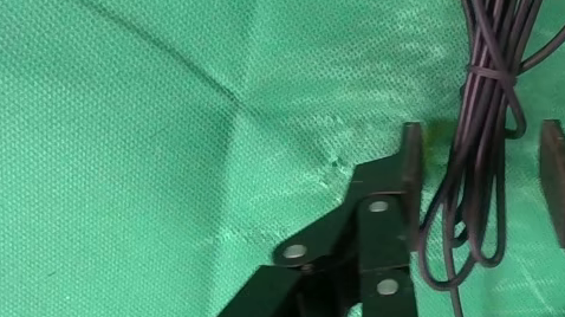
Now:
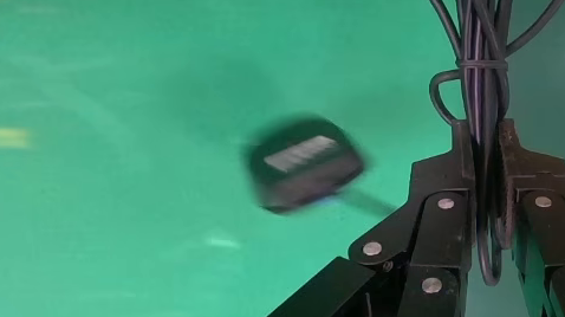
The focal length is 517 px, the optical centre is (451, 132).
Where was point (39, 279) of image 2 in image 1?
out of view
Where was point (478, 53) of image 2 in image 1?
moved
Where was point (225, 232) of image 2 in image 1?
out of view
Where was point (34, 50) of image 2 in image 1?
out of view
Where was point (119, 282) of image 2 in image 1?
out of view
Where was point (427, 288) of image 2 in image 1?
on the gripper
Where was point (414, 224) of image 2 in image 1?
on the gripper
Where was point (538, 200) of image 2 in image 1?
on the gripper
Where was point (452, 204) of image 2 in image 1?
on the gripper
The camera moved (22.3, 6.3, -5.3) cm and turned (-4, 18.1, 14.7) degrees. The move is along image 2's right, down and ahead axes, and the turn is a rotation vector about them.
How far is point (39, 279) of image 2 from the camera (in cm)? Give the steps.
Same point in image 1: out of view, so can't triangulate
Depth ~ 30.0 cm
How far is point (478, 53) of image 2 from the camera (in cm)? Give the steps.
Same point in image 1: it moved, so can't triangulate
Depth ~ 13.8 cm
